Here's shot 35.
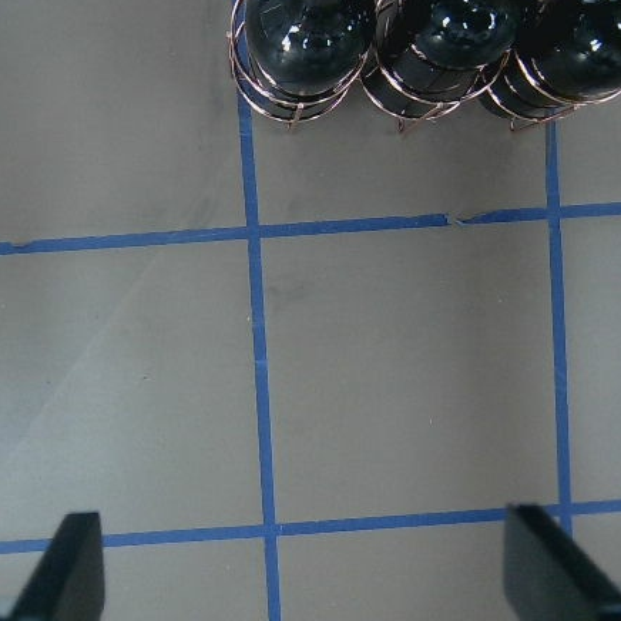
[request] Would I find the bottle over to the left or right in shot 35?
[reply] Right
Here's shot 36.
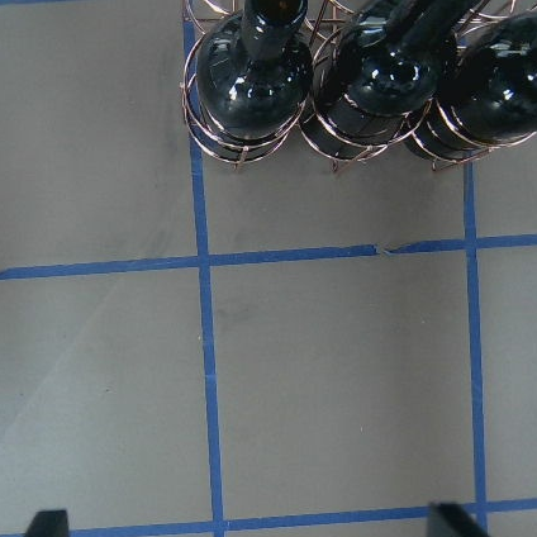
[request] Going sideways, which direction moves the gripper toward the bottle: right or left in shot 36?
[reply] Right
